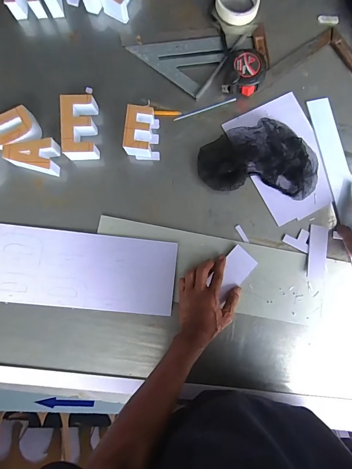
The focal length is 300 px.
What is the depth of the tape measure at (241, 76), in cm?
60.6
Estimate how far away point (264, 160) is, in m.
0.579
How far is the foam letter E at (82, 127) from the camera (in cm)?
56.6
